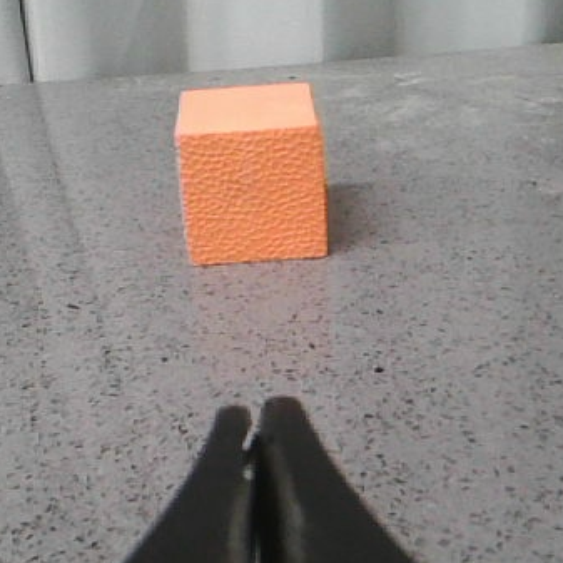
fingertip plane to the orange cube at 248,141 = 22.2 cm
